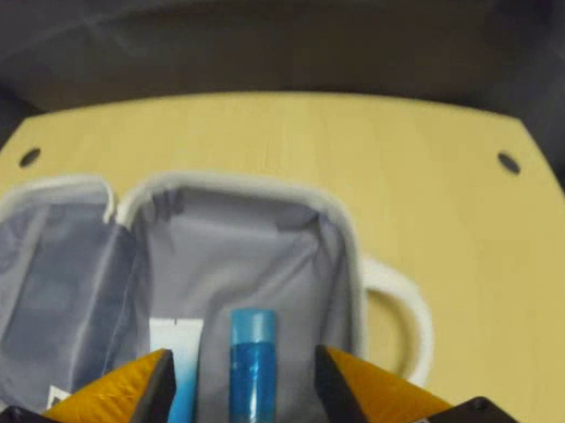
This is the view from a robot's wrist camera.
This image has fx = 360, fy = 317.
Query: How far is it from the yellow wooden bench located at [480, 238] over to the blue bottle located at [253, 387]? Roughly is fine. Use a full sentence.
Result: The 3D distance between the yellow wooden bench located at [480, 238] and the blue bottle located at [253, 387] comes to 329 millimetres.
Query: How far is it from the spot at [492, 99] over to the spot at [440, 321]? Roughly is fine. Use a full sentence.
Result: The 3D distance between the spot at [492, 99] and the spot at [440, 321] comes to 534 millimetres.
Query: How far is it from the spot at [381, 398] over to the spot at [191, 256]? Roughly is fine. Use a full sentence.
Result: The 3D distance between the spot at [381, 398] and the spot at [191, 256] comes to 270 millimetres.
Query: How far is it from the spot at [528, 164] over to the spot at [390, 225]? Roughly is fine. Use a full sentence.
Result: The 3D distance between the spot at [528, 164] and the spot at [390, 225] comes to 318 millimetres.
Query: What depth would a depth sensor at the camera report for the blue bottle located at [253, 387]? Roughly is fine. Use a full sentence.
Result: The distance from the camera to the blue bottle located at [253, 387] comes out to 240 millimetres.
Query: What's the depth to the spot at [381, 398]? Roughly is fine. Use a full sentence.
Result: The distance from the camera to the spot at [381, 398] is 97 millimetres.
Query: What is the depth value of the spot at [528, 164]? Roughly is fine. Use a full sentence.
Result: The spot at [528, 164] appears at a camera distance of 490 millimetres.
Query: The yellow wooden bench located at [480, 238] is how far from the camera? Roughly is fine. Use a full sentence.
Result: Looking through the camera, the yellow wooden bench located at [480, 238] is about 395 millimetres away.
